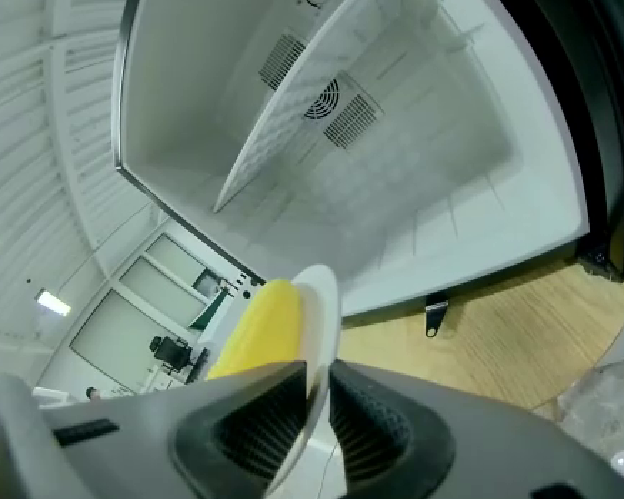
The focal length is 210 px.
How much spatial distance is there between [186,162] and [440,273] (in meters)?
0.408

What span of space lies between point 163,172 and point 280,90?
238 millimetres

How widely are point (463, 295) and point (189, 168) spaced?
43.7 centimetres

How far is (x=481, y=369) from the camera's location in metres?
0.161

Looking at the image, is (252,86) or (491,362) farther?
(252,86)

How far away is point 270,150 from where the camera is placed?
341 millimetres

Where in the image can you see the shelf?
[320, 86]

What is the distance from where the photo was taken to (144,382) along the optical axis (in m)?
3.358

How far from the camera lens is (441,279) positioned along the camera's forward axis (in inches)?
8.63

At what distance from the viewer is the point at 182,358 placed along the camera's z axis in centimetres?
381.2

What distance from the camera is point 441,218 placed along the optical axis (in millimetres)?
277

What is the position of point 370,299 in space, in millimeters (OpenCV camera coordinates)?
(85, 72, 301)

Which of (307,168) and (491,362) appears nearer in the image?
(491,362)

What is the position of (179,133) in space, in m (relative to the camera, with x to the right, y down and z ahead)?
(-0.220, -0.193, 0.307)

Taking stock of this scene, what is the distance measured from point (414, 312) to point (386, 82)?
336 mm

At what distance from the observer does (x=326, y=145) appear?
36.2 cm

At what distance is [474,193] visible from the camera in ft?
0.813

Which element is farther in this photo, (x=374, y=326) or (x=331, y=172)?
(x=331, y=172)
